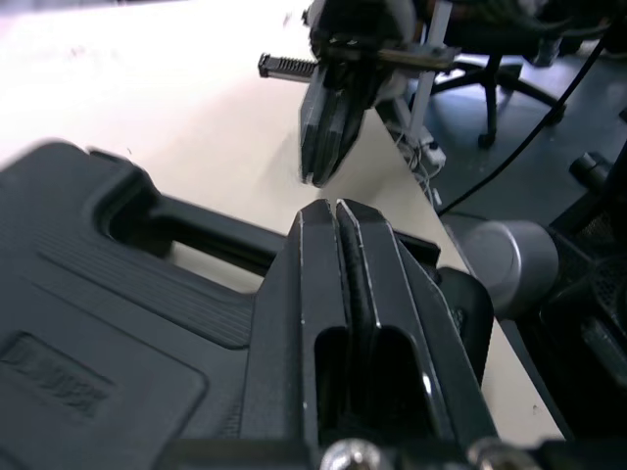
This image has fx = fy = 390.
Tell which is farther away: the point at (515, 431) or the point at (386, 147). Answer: point at (386, 147)
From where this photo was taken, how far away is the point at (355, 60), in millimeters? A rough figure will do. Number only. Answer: 207
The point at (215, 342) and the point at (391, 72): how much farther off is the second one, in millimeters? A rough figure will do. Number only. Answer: 104
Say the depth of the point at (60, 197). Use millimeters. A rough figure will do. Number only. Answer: 175
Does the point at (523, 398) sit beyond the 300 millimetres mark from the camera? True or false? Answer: false
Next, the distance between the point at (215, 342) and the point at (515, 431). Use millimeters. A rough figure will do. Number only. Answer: 128
